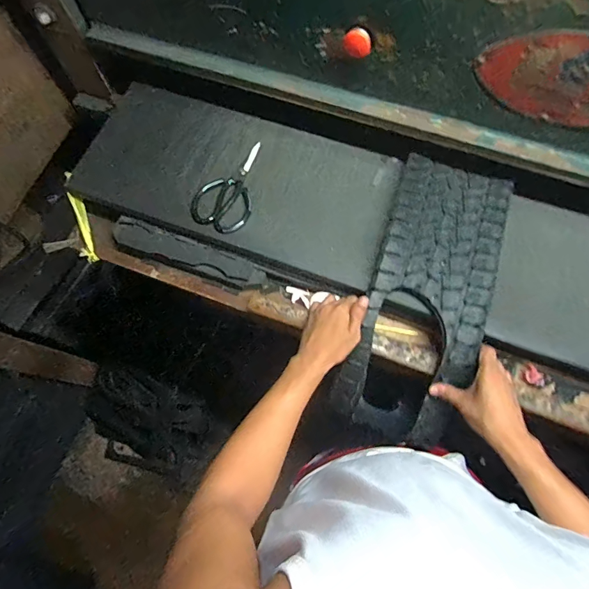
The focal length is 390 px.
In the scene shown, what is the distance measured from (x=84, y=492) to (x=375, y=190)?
1.377 meters

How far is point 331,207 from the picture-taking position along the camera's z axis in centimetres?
70.7

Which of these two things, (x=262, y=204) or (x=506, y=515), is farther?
(x=262, y=204)

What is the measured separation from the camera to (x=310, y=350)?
0.589 metres

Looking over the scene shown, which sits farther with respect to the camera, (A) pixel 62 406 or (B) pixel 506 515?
(A) pixel 62 406

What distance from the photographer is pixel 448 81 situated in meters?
0.574

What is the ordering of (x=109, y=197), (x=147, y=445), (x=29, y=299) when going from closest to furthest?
1. (x=109, y=197)
2. (x=29, y=299)
3. (x=147, y=445)

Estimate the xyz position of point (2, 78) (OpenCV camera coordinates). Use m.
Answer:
(-0.595, -0.440, 0.798)

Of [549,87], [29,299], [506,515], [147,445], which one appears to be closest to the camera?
[506,515]

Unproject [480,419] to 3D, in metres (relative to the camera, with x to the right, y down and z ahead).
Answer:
(0.255, 0.172, 0.538)

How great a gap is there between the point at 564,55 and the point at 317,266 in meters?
0.427

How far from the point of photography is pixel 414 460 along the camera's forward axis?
483mm

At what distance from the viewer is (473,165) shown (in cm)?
66.2

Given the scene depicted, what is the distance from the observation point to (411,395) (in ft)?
2.594

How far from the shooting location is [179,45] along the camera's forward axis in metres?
0.688

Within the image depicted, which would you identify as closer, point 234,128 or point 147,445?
point 234,128

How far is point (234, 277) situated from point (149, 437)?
40.75 inches

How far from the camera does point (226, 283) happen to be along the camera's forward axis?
0.715 metres

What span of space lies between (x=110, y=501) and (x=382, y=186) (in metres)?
1.393

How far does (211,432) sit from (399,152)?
120.0cm

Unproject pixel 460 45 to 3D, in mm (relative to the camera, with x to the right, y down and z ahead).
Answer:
(223, -334, 524)

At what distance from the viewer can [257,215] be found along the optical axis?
0.692 metres

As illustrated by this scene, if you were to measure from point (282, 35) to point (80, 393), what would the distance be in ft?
4.178
